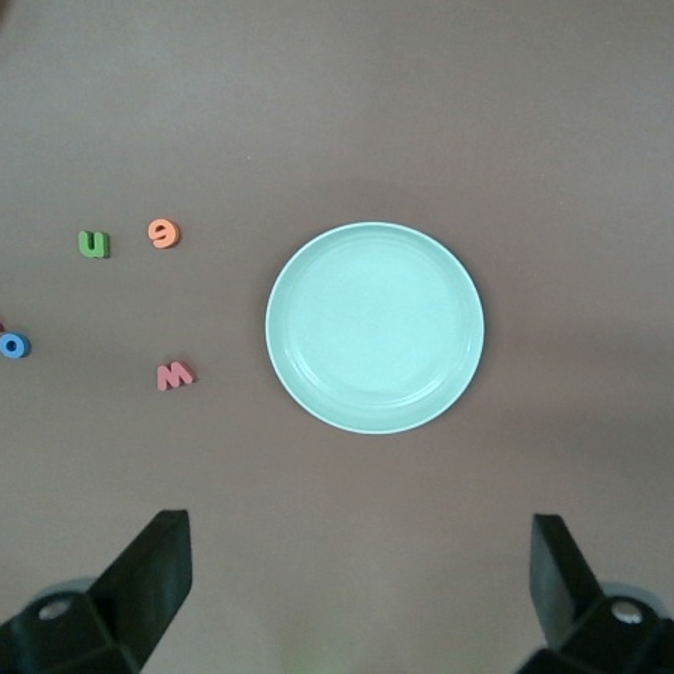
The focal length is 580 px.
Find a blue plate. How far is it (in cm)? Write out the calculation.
Position in the image: (376, 317)
Edges: (266, 327), (482, 327)
Apparent span = 482 - 266 = 216 px
Real span: about 19.8 cm
Depth = focal length * real span / apparent span = 580 * 19.8 / 216 = 53.2 cm
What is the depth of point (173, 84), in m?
0.511
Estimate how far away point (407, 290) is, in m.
0.538
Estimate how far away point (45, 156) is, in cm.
52.9
